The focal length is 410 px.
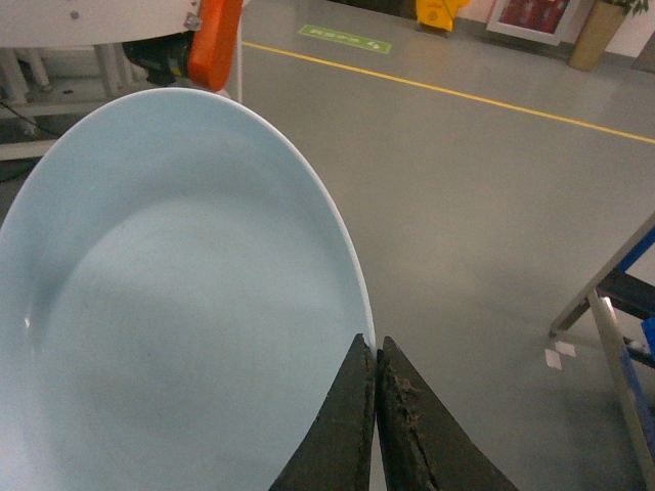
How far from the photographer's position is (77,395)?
0.510 ft

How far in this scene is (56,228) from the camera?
162mm

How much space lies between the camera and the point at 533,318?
59.00 inches

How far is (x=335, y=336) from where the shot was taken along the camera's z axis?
0.389 ft

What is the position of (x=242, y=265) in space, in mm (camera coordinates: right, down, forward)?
(-31, 4, 137)

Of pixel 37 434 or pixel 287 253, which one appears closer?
pixel 287 253

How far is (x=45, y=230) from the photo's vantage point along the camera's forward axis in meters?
0.161

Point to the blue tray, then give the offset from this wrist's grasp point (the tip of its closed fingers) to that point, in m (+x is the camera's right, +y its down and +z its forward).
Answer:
(174, 307), offset (-0.066, -0.004, 0.045)

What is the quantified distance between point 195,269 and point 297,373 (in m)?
0.053

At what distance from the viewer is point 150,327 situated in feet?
0.488

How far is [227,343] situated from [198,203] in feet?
0.168

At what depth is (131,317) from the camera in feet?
0.501

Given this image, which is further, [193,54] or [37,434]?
[193,54]

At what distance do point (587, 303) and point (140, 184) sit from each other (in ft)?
4.752

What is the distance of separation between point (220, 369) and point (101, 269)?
6.9 centimetres

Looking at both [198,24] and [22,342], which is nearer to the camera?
[22,342]

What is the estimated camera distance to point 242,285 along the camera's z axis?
0.136m

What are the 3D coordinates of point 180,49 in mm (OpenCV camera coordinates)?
(-528, -708, 1401)
